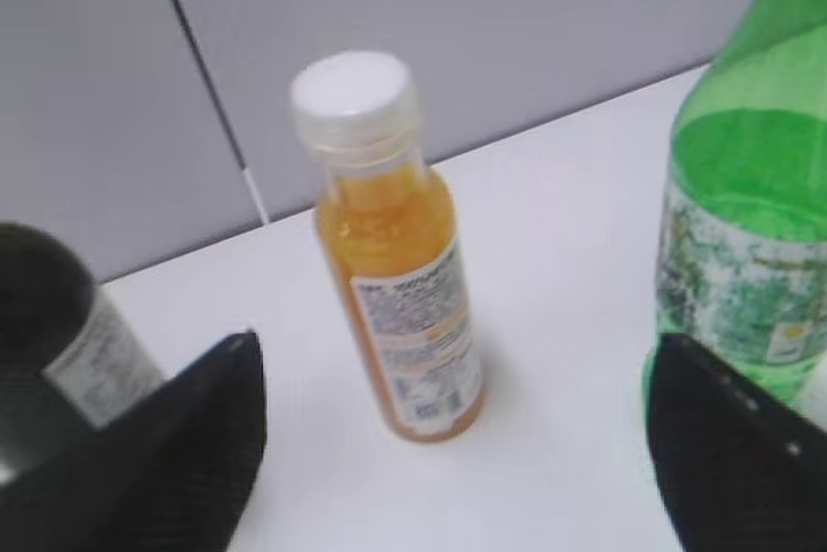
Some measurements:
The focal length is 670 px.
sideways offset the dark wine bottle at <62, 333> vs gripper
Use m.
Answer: Left by 0.118 m
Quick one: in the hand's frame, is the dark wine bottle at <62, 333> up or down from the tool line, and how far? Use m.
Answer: Down by 0.037 m
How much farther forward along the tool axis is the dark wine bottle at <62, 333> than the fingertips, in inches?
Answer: 3.1 in
